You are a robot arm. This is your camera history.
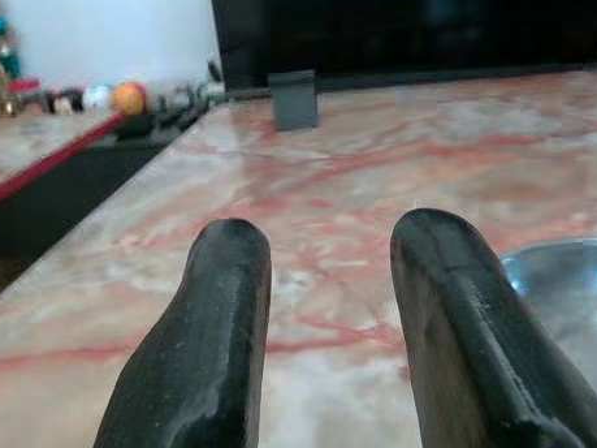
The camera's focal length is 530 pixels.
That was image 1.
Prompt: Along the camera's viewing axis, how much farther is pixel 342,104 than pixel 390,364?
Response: approximately 0.579m

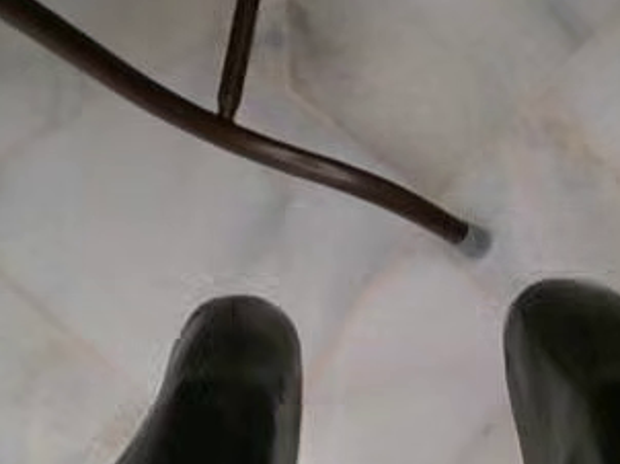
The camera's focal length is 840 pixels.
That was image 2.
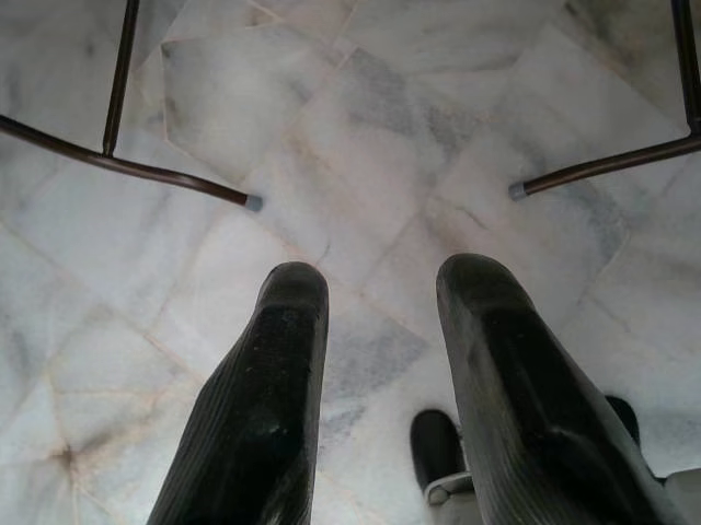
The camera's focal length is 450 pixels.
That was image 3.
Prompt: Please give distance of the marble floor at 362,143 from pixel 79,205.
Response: approximately 0.536m

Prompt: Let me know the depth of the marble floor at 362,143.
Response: approximately 0.765m

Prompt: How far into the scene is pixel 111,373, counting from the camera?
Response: approximately 0.727m

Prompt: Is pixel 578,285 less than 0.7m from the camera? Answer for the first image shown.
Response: yes

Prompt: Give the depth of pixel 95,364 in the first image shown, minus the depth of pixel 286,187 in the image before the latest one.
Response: -0.408m

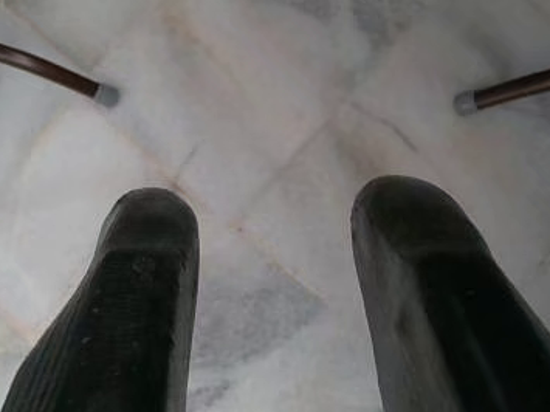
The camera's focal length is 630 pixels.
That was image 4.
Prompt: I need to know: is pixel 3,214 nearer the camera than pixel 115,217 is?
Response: no

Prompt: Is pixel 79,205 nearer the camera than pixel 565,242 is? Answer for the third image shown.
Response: no

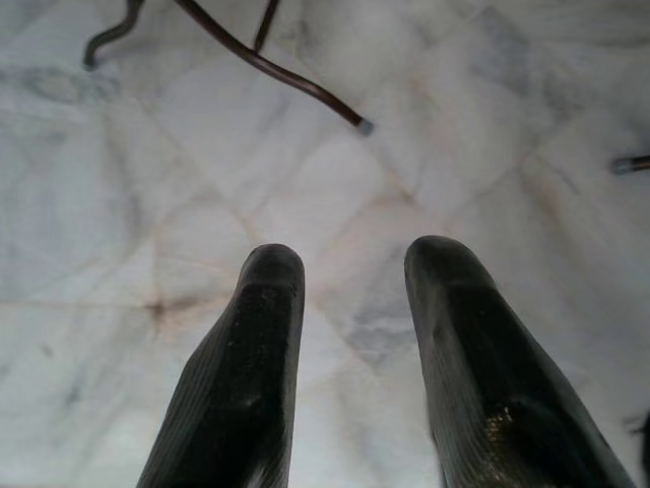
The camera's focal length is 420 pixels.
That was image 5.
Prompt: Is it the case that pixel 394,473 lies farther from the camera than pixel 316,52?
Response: no

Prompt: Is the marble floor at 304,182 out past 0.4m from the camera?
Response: yes

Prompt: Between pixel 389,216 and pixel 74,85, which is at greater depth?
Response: pixel 74,85

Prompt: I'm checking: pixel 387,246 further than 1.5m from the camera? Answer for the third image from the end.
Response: no

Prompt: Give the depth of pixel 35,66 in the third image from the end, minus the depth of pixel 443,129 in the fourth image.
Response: 0.147m

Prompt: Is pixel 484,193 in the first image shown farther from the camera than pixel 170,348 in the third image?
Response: no

